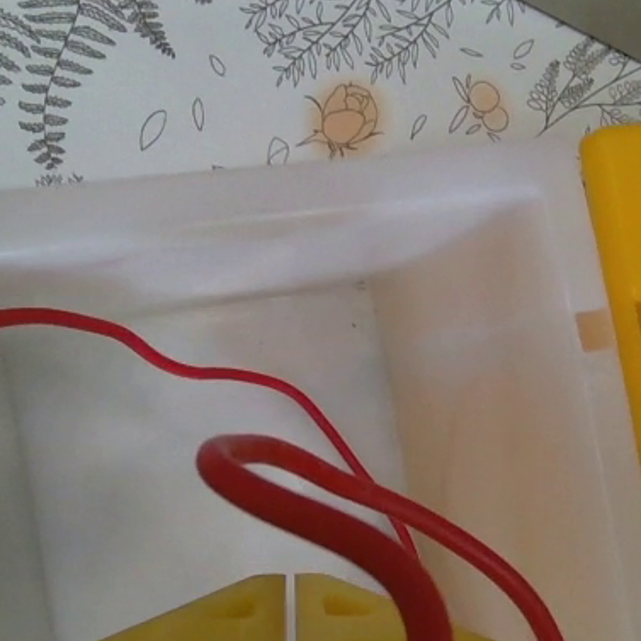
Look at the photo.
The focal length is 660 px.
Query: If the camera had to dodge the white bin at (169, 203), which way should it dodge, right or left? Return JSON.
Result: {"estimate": "right"}
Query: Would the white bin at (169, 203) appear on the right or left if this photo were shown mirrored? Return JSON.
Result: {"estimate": "right"}
